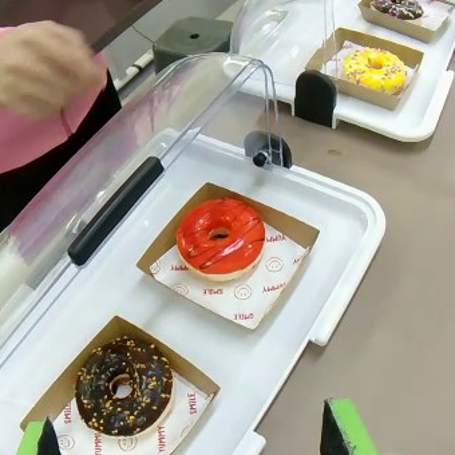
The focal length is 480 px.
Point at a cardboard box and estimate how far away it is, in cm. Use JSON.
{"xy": [411, 58], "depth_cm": 61.0}
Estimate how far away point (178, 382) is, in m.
0.447
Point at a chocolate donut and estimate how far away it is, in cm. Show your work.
Location: (126, 363)
Opposite edges: (111, 435), (135, 341)
Size in the image = sqrt((135 - 111)^2 + (435 - 341)^2) = 97 px
Real size: about 8.9 cm
Depth = focal length * real size / size in the image = 480 * 8.9 / 97 = 44.0 cm
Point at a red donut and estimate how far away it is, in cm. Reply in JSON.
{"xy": [221, 236], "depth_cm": 49.4}
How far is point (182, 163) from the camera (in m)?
0.596
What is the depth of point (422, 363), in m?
0.416
